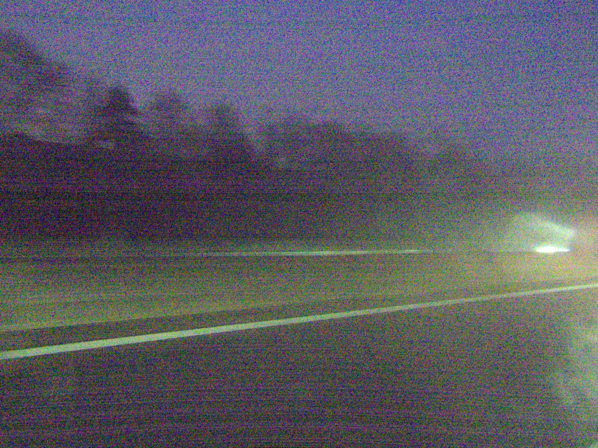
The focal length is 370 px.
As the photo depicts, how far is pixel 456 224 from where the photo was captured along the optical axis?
5180cm

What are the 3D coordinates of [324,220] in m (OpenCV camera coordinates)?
(2.90, -0.41, 41.77)

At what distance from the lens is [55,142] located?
3582 cm

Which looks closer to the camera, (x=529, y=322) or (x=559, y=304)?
(x=529, y=322)

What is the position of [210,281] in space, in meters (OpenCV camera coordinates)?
(-1.62, 1.01, 6.63)

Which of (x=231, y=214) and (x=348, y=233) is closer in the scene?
(x=231, y=214)

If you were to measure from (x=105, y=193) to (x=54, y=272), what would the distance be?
2729cm

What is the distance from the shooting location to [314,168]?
5287 centimetres

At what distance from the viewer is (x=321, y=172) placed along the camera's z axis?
5324 cm

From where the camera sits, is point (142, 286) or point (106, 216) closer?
point (142, 286)

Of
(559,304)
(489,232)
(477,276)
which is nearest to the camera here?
(559,304)

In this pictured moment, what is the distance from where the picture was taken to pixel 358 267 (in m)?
8.54

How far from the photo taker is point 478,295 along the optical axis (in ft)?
28.4

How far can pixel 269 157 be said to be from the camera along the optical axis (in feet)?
127

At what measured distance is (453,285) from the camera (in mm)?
9953

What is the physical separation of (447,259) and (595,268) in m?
8.16

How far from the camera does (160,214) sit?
3140cm

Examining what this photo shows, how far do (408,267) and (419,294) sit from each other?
3.17ft

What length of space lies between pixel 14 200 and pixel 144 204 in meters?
9.45

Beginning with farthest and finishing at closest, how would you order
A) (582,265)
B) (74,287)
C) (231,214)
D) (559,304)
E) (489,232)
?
(489,232)
(231,214)
(582,265)
(559,304)
(74,287)

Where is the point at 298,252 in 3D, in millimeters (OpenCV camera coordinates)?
(-20, 601, 8207)

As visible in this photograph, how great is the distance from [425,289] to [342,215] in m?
34.7

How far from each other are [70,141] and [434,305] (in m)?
40.3
